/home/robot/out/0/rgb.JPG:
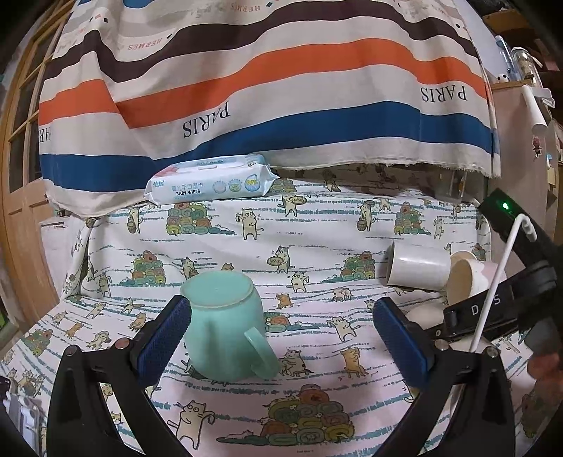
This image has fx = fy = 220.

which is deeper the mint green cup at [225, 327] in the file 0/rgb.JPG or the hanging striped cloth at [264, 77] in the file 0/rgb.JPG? Measured from the camera, the farther of the mint green cup at [225, 327] in the file 0/rgb.JPG and the hanging striped cloth at [264, 77] in the file 0/rgb.JPG is the hanging striped cloth.
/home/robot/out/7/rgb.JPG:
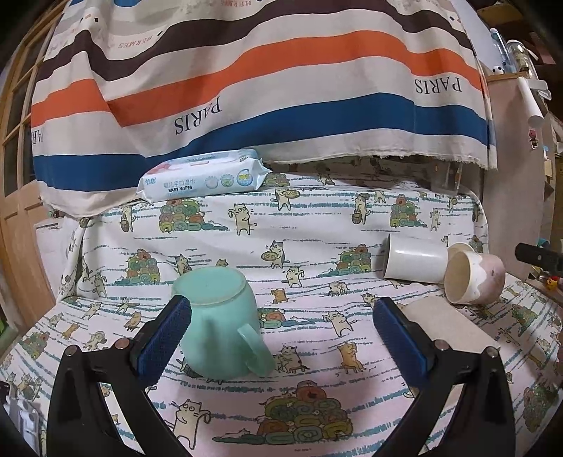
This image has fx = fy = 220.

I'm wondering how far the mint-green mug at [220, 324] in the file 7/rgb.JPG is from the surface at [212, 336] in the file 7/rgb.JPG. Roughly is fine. The actual distance between the surface at [212, 336] in the file 7/rgb.JPG and the mint-green mug at [220, 324] in the file 7/rgb.JPG is close to 13 millimeters.
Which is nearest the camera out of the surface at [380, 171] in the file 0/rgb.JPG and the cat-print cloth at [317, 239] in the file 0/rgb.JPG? Of the surface at [380, 171] in the file 0/rgb.JPG and the cat-print cloth at [317, 239] in the file 0/rgb.JPG, the lower depth value goes to the cat-print cloth at [317, 239] in the file 0/rgb.JPG.
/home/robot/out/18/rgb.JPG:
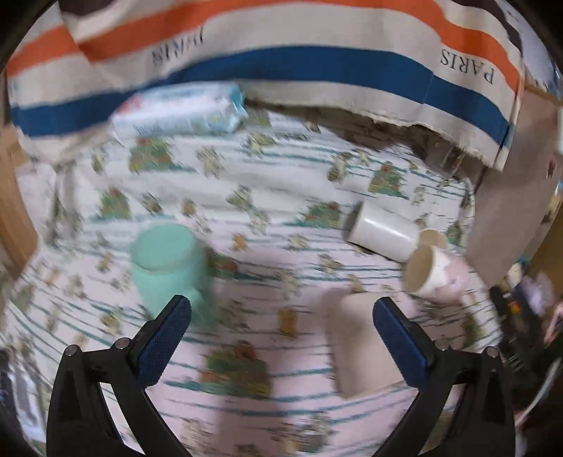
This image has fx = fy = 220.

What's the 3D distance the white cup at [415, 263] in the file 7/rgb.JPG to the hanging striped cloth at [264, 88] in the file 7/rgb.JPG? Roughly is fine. The distance from the white cup at [415, 263] in the file 7/rgb.JPG to the hanging striped cloth at [264, 88] in the file 7/rgb.JPG is 399 millimeters.
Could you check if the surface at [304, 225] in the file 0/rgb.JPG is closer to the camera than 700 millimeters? yep
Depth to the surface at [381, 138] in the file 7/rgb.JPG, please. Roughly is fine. The distance from the camera to the surface at [381, 138] in the file 7/rgb.JPG is 302 millimeters.
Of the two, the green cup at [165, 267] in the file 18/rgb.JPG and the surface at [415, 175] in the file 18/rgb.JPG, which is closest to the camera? Out of the green cup at [165, 267] in the file 18/rgb.JPG and the surface at [415, 175] in the file 18/rgb.JPG, closest to the camera is the green cup at [165, 267] in the file 18/rgb.JPG.
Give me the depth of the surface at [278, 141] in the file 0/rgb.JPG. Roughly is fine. By my estimate, the surface at [278, 141] in the file 0/rgb.JPG is 374 millimeters from the camera.
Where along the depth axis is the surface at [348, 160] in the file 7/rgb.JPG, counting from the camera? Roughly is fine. The surface at [348, 160] in the file 7/rgb.JPG lies at roughly 486 millimeters from the camera.
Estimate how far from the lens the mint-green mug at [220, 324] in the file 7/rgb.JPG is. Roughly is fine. The mint-green mug at [220, 324] in the file 7/rgb.JPG appears at a camera distance of 160 millimeters.
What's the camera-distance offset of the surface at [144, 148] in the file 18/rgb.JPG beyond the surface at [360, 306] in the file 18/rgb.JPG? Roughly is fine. Along the optical axis, the surface at [144, 148] in the file 18/rgb.JPG is offset behind the surface at [360, 306] in the file 18/rgb.JPG by 59 millimeters.
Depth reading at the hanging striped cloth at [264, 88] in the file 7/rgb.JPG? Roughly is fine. Measured from the camera, the hanging striped cloth at [264, 88] in the file 7/rgb.JPG is 322 millimeters away.
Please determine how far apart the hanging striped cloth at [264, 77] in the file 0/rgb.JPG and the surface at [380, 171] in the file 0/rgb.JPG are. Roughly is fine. Taking depth into account, the hanging striped cloth at [264, 77] in the file 0/rgb.JPG and the surface at [380, 171] in the file 0/rgb.JPG are 362 millimeters apart.
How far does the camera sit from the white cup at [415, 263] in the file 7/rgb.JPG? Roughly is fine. The white cup at [415, 263] in the file 7/rgb.JPG has a depth from the camera of 305 millimeters.
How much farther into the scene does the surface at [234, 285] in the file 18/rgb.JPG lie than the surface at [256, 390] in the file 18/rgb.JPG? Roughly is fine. Behind the surface at [256, 390] in the file 18/rgb.JPG, at a greater camera distance, sits the surface at [234, 285] in the file 18/rgb.JPG, by 97 millimeters.
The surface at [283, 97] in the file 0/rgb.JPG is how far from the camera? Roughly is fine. Measured from the camera, the surface at [283, 97] in the file 0/rgb.JPG is 333 millimeters away.
